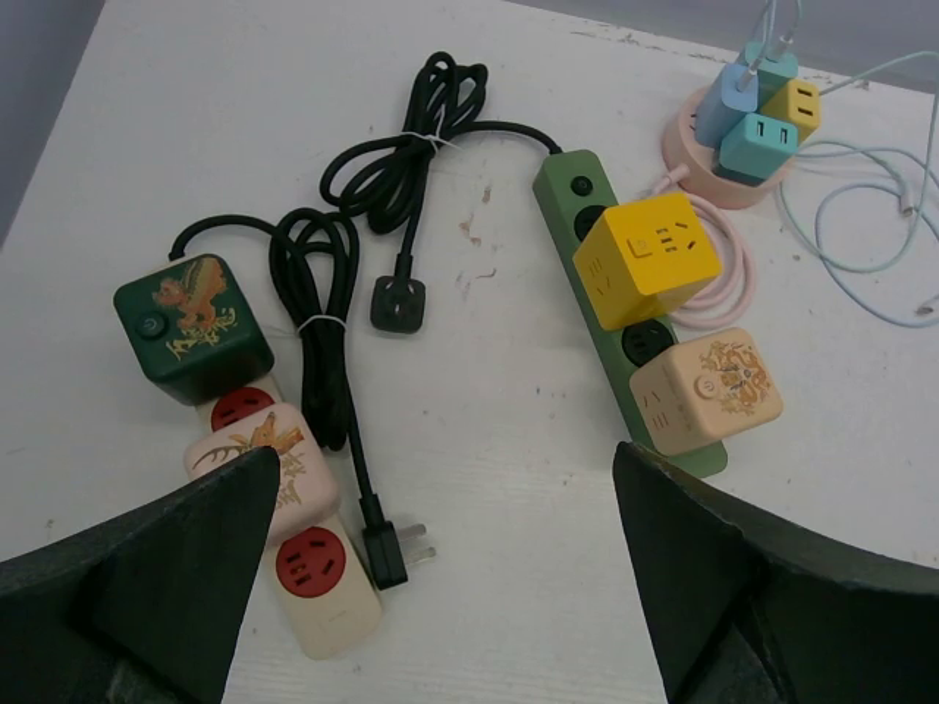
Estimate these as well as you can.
With pixel x growing to the right, is the gripper's x-coordinate smaller or larger than the dark green cube at pixel (191, 326)'s in the camera image?
Larger.
Someone behind the camera has a finger on the green power strip. Should I tell them to slide it right or left to reach the dark green cube at pixel (191, 326)?
Left.
If a depth image from this camera shows near things brighter, would the green power strip appear brighter than the dark green cube at pixel (191, 326)?
No.
Suppose a depth-based mist overlay is applied to the picture. Which of the green power strip or the dark green cube at pixel (191, 326) would be hidden less by the mist?
The dark green cube.
Turn the image a quarter turn anticlockwise: which of the dark green cube at pixel (191, 326) or the green power strip is then nearer the left-hand edge?
The green power strip.
If you pan a magnifier upward starting at the photo's bottom edge, which of the dark green cube at pixel (191, 326) or the green power strip does it pass over first?
The dark green cube.
